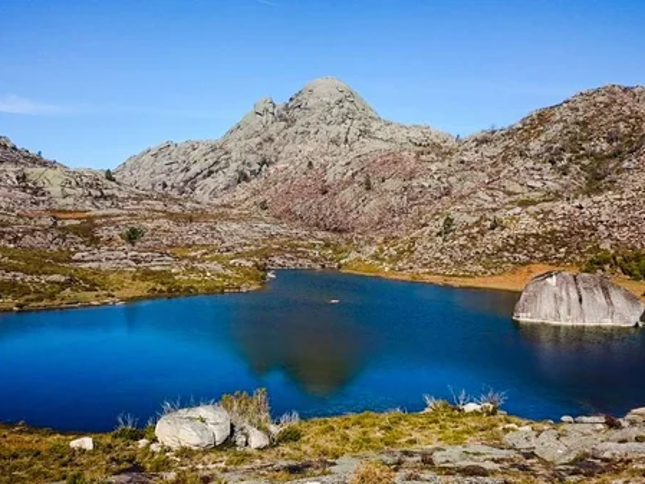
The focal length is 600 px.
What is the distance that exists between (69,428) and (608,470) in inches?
1759

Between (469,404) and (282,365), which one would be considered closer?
(469,404)

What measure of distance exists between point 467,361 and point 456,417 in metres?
27.4

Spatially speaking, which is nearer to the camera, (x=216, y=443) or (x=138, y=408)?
(x=216, y=443)

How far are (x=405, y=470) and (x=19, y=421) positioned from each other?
39639 millimetres

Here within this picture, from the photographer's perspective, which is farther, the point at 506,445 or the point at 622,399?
the point at 622,399

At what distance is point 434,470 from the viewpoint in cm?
3478

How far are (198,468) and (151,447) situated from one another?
254 inches

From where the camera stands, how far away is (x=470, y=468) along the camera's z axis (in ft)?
114

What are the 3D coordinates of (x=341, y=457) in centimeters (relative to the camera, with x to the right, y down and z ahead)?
(125, 1453, 4032)

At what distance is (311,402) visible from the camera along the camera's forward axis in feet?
205

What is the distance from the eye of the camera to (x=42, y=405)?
199ft

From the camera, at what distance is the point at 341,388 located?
6721cm

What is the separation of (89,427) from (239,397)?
1478 cm

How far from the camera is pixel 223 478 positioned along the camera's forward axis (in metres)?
34.3

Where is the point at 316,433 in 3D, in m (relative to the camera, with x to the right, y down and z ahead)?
(-0.47, 15.56, 48.67)

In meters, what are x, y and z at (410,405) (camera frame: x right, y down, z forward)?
(9.12, 17.13, 62.63)

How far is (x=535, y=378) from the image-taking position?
71.6 meters

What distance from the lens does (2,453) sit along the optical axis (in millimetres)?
40428

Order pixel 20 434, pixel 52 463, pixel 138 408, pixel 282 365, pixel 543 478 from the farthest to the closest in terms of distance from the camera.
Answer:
pixel 282 365, pixel 138 408, pixel 20 434, pixel 52 463, pixel 543 478

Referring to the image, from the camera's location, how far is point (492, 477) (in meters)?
32.5

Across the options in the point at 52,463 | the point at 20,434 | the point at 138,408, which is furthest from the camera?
the point at 138,408

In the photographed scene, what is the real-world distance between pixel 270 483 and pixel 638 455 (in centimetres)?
2249
